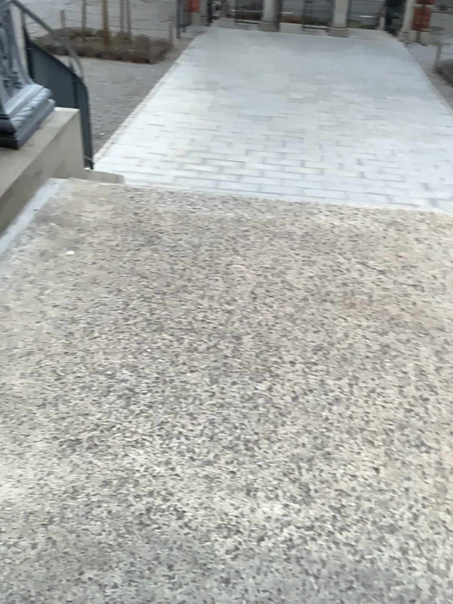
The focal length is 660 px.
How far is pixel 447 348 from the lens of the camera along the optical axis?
234cm

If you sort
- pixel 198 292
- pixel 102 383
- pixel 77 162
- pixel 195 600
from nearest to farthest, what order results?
pixel 195 600 → pixel 102 383 → pixel 198 292 → pixel 77 162

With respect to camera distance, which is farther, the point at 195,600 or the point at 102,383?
the point at 102,383

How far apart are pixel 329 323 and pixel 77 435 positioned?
1.02 m

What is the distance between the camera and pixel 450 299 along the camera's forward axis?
2627 millimetres

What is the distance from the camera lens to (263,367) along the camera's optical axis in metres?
2.21

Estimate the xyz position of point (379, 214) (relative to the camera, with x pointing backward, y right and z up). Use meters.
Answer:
(-3.31, 0.78, 0.44)

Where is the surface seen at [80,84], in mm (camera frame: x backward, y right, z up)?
(-3967, -880, 1314)

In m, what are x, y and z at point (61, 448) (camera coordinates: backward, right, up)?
(-1.88, -0.46, -0.41)

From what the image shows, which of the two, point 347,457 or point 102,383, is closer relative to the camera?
point 347,457

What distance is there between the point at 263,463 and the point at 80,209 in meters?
1.83

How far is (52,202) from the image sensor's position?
129 inches

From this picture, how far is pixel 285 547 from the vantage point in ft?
5.32

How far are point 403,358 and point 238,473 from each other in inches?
31.5

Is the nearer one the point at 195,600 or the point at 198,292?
the point at 195,600

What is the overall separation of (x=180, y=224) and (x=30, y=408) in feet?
4.43

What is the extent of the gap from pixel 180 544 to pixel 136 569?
119 millimetres

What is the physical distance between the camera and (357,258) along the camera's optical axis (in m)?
2.89

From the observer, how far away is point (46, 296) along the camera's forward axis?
8.31ft

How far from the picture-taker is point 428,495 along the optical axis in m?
1.78

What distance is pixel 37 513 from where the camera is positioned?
1686 mm

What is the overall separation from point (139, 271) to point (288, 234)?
771mm

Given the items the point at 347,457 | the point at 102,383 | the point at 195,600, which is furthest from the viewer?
the point at 102,383
